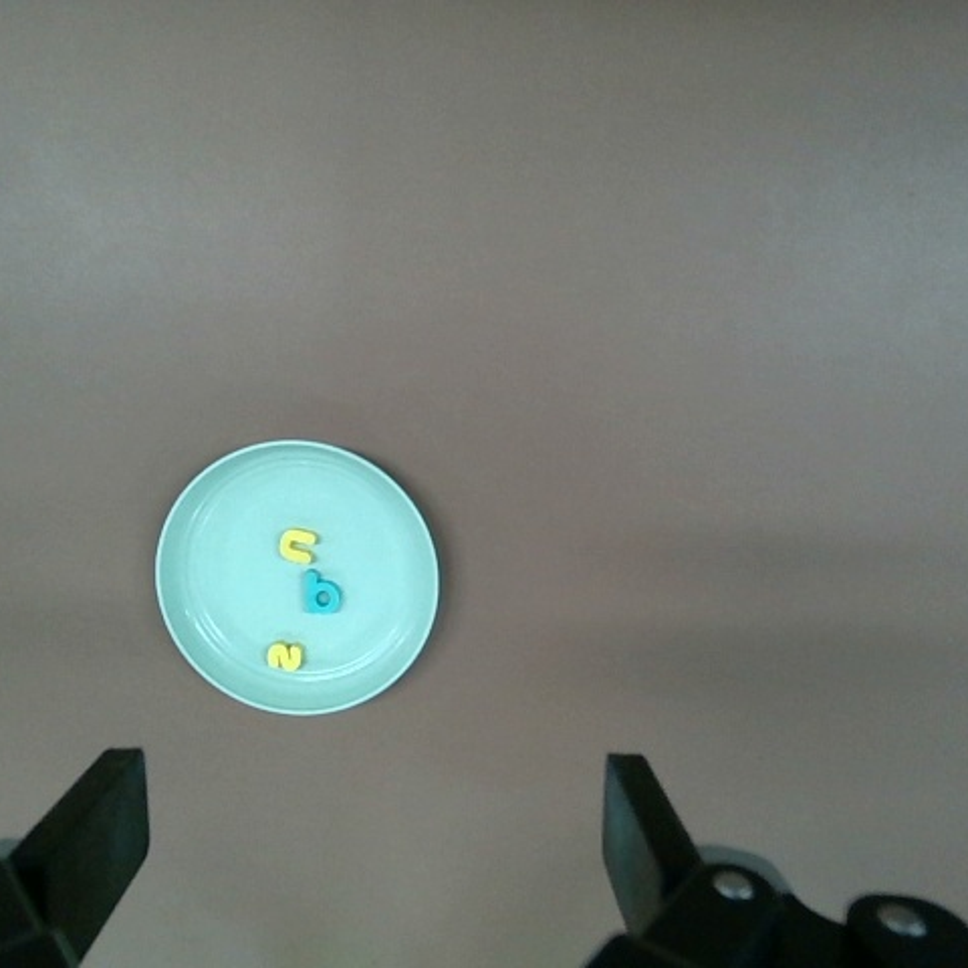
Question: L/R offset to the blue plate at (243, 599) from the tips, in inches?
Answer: 4.9 in to the left, roughly.

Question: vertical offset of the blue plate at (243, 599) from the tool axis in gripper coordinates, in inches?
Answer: Move the gripper 2.7 in down.

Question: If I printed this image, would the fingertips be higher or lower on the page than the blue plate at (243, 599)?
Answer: In the image, the fingertips appear lower than the blue plate at (243, 599).

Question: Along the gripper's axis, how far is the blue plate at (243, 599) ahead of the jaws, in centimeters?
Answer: About 40.1 cm along the axis.

